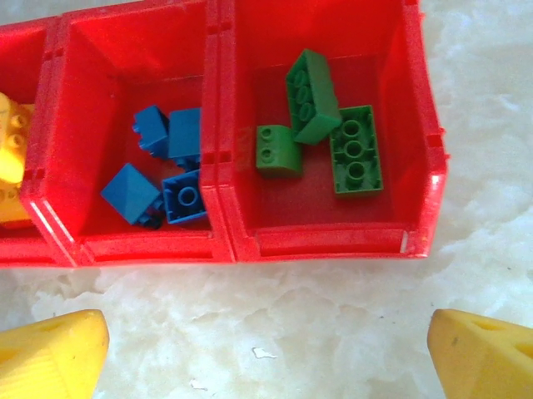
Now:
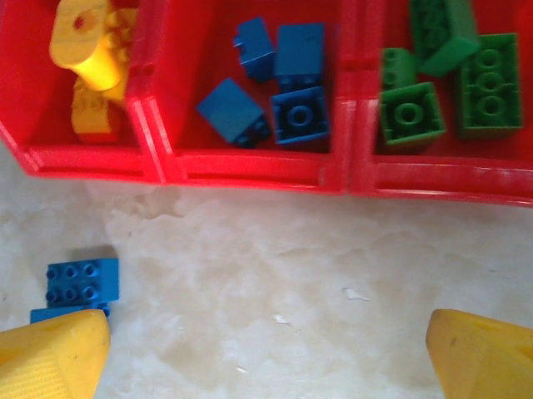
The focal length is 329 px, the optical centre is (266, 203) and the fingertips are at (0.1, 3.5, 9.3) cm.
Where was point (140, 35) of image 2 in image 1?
[33, 141]
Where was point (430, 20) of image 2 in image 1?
[300, 96]
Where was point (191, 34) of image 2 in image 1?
[89, 128]
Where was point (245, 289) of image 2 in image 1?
[163, 358]
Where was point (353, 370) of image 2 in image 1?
out of view
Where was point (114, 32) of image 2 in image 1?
[18, 134]
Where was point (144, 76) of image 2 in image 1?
[37, 179]
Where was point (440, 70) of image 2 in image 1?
[313, 140]
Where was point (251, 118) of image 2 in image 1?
[150, 199]
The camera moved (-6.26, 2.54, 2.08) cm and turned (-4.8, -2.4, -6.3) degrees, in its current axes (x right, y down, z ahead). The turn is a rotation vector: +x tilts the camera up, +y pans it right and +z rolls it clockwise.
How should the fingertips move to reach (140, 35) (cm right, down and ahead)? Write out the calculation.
In image 1: (33, 141)
Lens distortion: small
Corrected for the turn = (33, 141) rotated by (4.8, 2.4, 6.3) degrees = (58, 90)
Shift in x = 58 - 140 = -82 px
Pixels from centre = 58 - 266 = -208 px
Depth = (focal length * move right - pixels from centre * move ahead) / shift = (329 * (-6.26) - (-208) * 2.08) / (-82) = (-2059.54 - (-432.64)) / (-82) = -1626.9 / (-82) = 19.8 cm
Right of the camera ~ -7.7 cm
Down from the camera ~ -10.2 cm
From the fingertips = (right, down, depth) - fingertips = (-7.7, -10.2, 19.8) - (0.1, 3.5, 9.3) = (-7.8, -13.7, 10.5) cm
Would the fingertips close on that exact spot? no
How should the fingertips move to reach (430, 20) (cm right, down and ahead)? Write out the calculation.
In image 1: (300, 96)
Lens distortion: small
Corrected for the turn = (300, 96) rotated by (4.8, 2.4, 6.3) degrees = (329, 69)
Shift in x = 329 - 430 = -101 px
Pixels from centre = 329 - 266 = 63 px
Depth = (focal length * move right - pixels from centre * move ahead) / shift = (329 * (-6.26) - 63 * 2.08) / (-101) = (-2059.54 - 131.04) / (-101) = -2190.58 / (-101) = 21.7 cm
Right of the camera ~ 10.9 cm
Down from the camera ~ -12.3 cm
From the fingertips = (right, down, depth) - fingertips = (10.9, -12.3, 21.7) - (0.1, 3.5, 9.3) = (10.8, -15.8, 12.4) cm
Would the fingertips close on that exact spot? no
